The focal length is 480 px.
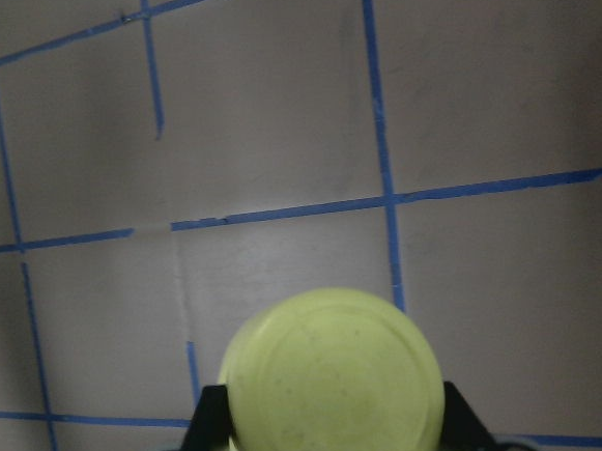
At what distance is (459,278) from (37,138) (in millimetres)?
528

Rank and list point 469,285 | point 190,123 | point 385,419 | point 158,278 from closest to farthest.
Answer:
1. point 385,419
2. point 469,285
3. point 190,123
4. point 158,278

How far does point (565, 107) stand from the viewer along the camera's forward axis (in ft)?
1.345

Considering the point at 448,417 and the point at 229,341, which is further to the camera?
the point at 229,341

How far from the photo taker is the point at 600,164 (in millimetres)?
407

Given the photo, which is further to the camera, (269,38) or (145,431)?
(145,431)

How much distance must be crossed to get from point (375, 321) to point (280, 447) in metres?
0.043

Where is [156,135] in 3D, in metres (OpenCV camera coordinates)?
(-0.163, -0.102, 0.543)

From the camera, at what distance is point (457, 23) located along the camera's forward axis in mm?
429

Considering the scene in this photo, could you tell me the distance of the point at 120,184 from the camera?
566mm

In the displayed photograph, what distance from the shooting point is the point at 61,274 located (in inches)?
24.12

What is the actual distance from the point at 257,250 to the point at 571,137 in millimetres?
315

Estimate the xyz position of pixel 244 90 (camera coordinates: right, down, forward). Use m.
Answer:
(-0.060, -0.141, 0.503)

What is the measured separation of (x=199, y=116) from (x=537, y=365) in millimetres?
419

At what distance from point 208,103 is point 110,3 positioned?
0.170 meters

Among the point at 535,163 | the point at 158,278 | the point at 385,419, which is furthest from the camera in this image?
the point at 158,278

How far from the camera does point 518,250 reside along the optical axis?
435 mm

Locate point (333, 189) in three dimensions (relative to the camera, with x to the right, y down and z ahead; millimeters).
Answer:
(32, -37, 484)

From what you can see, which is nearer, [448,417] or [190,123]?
[448,417]

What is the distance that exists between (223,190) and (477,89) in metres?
0.273

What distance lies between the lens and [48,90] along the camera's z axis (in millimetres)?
586

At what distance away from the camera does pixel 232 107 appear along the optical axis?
509 millimetres

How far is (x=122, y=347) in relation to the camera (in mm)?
595
